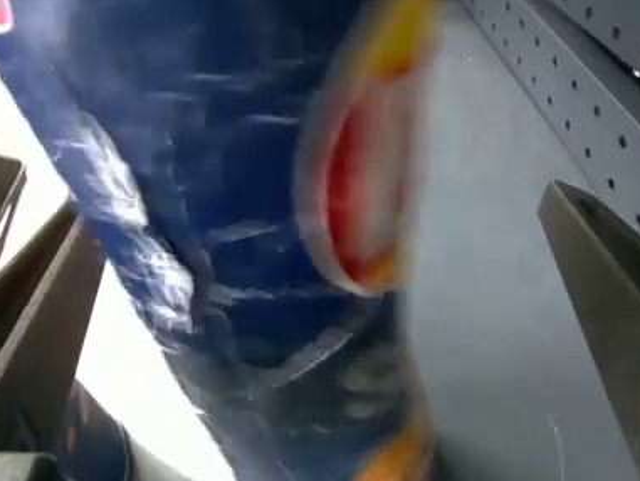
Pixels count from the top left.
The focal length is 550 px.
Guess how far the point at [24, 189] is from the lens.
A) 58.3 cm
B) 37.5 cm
A) 58.3 cm

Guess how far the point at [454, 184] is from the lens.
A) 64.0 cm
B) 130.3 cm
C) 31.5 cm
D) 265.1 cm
C) 31.5 cm

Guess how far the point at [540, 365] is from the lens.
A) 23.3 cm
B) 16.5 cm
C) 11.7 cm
A) 23.3 cm

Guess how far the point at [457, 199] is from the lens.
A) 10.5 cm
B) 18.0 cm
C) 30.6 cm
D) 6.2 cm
C) 30.6 cm

